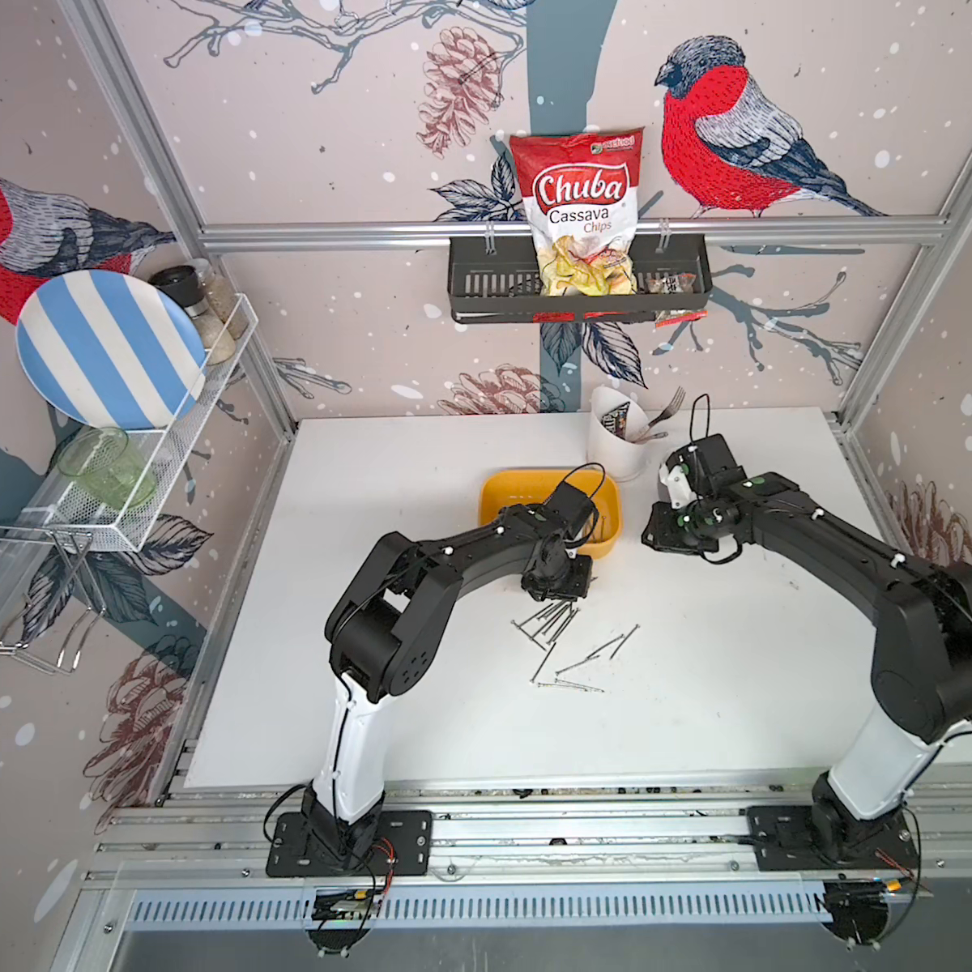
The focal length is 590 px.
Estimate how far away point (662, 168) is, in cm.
91.4
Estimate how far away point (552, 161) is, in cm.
80.4
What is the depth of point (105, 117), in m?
0.777
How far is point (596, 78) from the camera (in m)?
0.819
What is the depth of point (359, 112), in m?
0.842
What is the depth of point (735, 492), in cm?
67.3
